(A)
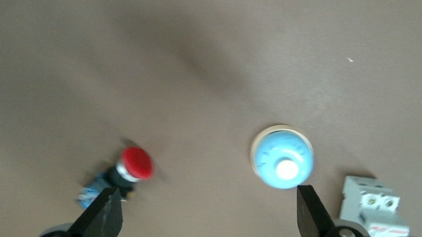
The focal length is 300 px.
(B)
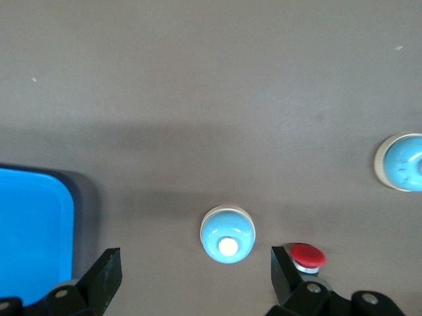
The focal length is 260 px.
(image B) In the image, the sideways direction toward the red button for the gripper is right.
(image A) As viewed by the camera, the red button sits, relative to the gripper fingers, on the left.
